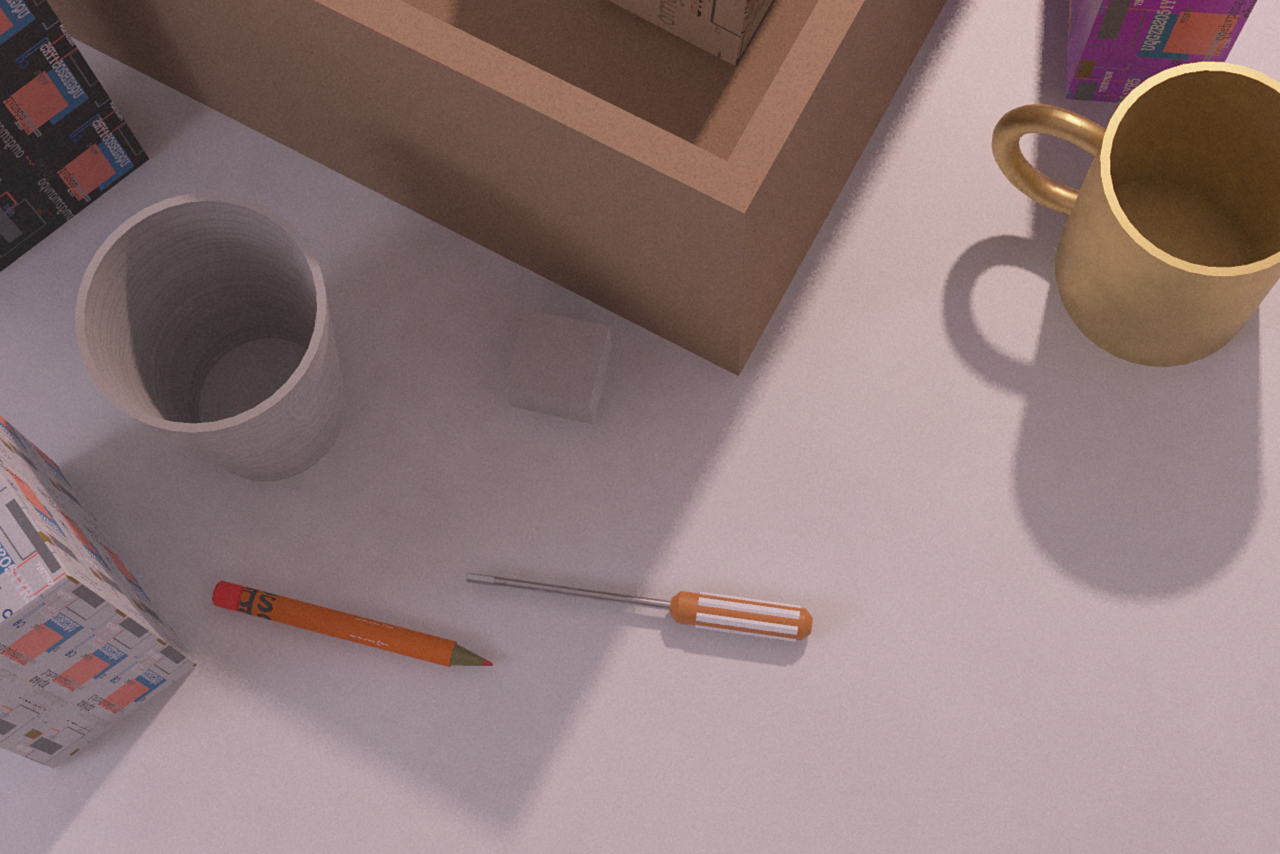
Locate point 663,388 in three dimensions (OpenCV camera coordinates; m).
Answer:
(0.009, -0.014, 0.821)

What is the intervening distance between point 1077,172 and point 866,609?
189mm

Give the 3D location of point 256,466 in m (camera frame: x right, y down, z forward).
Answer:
(-0.137, 0.014, 0.780)

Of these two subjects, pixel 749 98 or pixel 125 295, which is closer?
pixel 125 295

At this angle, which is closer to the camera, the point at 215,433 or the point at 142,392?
the point at 215,433

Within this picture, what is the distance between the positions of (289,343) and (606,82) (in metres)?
0.159

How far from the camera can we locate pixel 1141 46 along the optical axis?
0.796 metres

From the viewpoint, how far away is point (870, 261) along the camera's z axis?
2.729 ft

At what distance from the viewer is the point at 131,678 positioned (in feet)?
2.497

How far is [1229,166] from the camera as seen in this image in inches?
31.54

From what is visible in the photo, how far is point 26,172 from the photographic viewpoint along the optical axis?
0.797 metres

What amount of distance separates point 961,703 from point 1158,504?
0.104 meters

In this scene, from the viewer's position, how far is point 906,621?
795 mm

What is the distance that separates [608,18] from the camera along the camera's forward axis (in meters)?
0.859

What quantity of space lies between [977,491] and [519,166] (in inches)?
8.40

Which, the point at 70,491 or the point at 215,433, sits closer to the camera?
the point at 215,433

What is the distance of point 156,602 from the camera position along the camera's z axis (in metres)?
0.806

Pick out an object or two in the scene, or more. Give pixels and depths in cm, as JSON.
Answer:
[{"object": "pen", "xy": [344, 625], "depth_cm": 79.1}]
